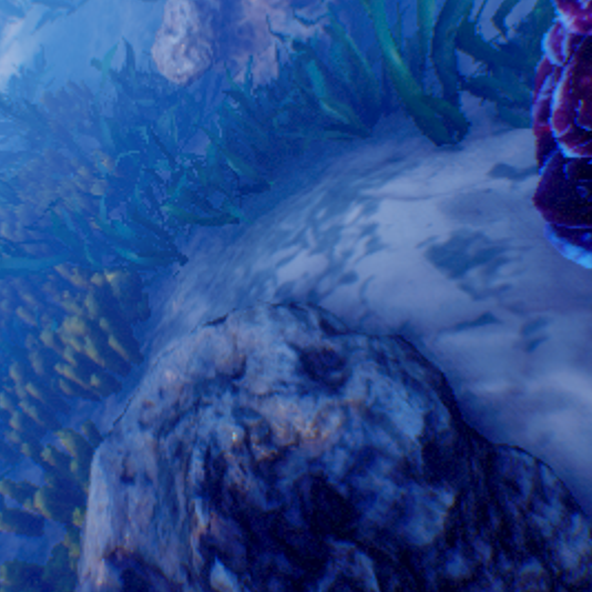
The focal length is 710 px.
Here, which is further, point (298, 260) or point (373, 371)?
point (298, 260)

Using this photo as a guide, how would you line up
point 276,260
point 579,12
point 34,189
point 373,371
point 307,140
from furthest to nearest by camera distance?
point 34,189 > point 307,140 > point 276,260 > point 373,371 > point 579,12

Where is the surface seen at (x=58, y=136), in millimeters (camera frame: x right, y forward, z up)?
(-3669, 10290, 2466)

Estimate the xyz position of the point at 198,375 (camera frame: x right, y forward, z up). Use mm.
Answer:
(-614, 4361, -460)

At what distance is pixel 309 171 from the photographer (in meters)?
6.53

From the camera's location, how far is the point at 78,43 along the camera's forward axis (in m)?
11.5

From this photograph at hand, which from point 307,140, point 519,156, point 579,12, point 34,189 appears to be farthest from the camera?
point 34,189

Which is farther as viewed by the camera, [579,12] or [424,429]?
[424,429]

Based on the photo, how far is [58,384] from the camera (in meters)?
7.47

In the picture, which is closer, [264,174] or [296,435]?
[296,435]

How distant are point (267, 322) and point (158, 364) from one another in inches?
36.5

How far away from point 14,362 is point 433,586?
644 centimetres

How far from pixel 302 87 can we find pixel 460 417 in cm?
416

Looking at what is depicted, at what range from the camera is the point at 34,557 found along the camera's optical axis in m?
6.40

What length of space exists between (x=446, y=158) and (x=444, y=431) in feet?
8.63

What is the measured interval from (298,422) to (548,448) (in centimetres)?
111

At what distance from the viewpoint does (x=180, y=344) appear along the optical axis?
15.2ft

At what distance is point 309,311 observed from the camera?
421 cm

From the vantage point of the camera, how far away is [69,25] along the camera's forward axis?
11723 millimetres

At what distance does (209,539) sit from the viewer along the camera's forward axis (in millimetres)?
3624

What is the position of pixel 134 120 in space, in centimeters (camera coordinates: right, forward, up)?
(-226, 941, 245)

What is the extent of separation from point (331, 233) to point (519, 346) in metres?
1.76

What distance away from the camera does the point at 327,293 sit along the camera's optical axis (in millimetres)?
4885
